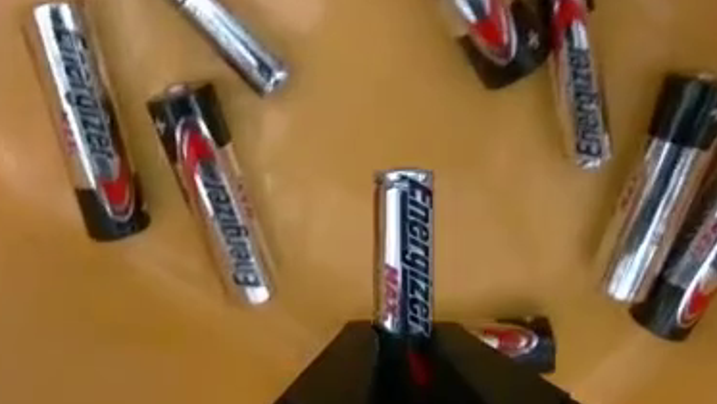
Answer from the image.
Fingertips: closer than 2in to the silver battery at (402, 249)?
Yes
